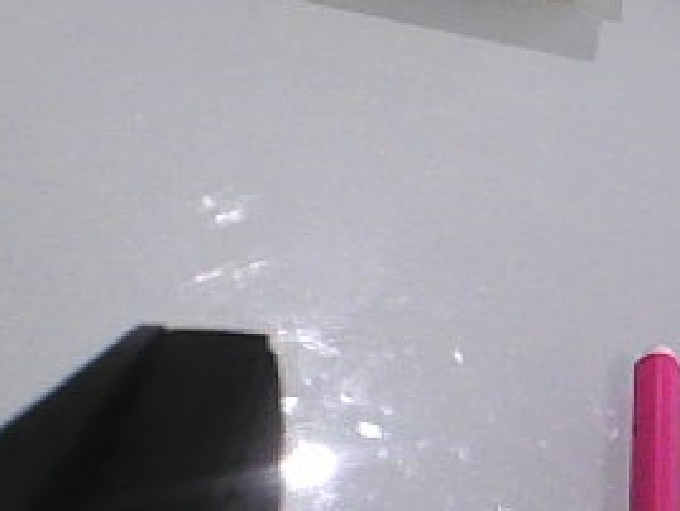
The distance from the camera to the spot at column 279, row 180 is 472 millimetres.
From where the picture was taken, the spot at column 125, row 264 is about 446 millimetres away.
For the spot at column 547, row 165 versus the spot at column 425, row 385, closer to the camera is the spot at column 425, row 385.
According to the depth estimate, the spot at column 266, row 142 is 484 millimetres from the camera.
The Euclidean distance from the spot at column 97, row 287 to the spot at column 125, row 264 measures 13 millimetres.
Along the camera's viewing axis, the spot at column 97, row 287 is 440 millimetres out.
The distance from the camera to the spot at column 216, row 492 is 96 millimetres.
